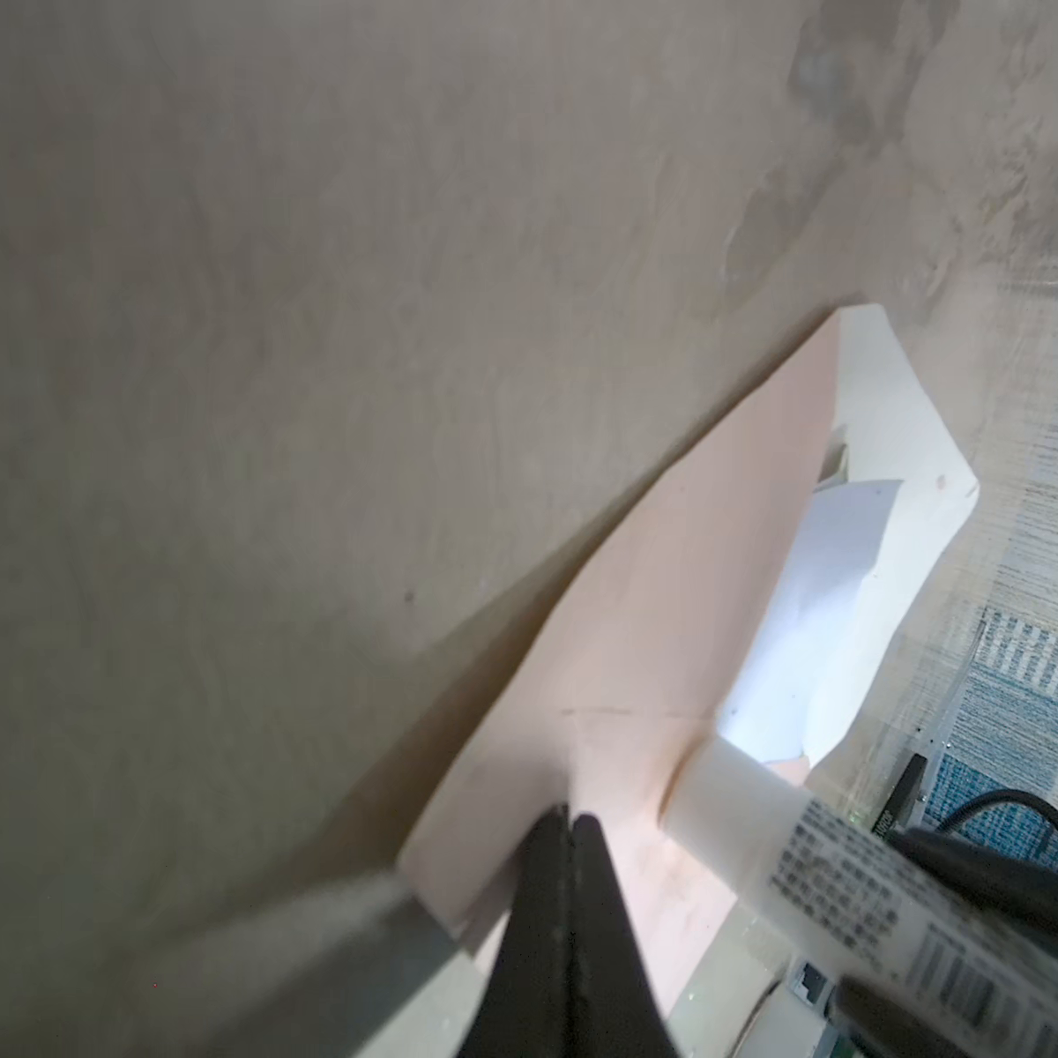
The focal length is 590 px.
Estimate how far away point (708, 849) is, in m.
0.117
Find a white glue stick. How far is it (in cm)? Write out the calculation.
Pixel: (862, 912)
Endpoints: (880, 994), (951, 890)
Size in pixels = √((951 - 880)² + (994 - 890)²) = 126 px
Physical size ≈ 2.0 cm
Distance from the camera = focal length · physical size / size in pixels = 590 · 2.0 / 126 = 9.4 cm
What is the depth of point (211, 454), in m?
0.044
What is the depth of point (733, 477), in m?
0.103
